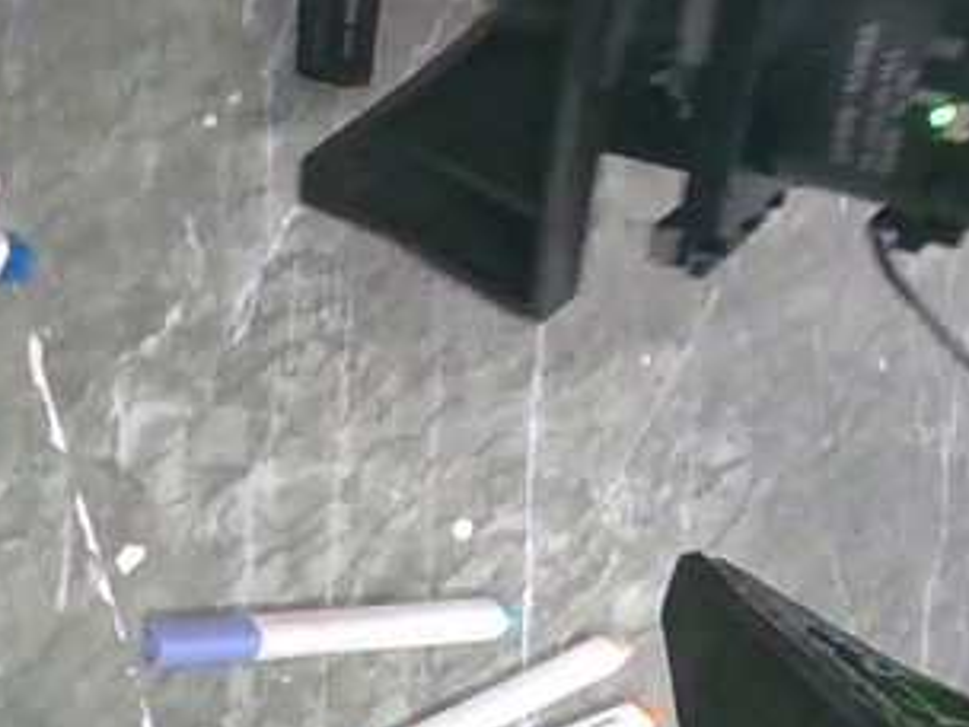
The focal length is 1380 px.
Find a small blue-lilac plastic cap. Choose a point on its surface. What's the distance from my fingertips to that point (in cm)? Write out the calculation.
Where the fingertips would meet: pixel (284, 572), depth ~ 14.9 cm
Small blue-lilac plastic cap: pixel (189, 639), depth ~ 36.4 cm
Ahead = object depth - fingertip depth = 36.4 - 14.9 = 21.5 cm
Right of the fingertips ~ -3.4 cm
Down from the fingertips ~ 4.3 cm
Distance = sqrt(ahead**2 + right**2 + down**2) = sqrt(21.5**2 + (-3.4)**2 + 4.3**2) = 22.2 cm
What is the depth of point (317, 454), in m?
0.399
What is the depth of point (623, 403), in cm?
46.8
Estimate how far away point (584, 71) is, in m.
0.269
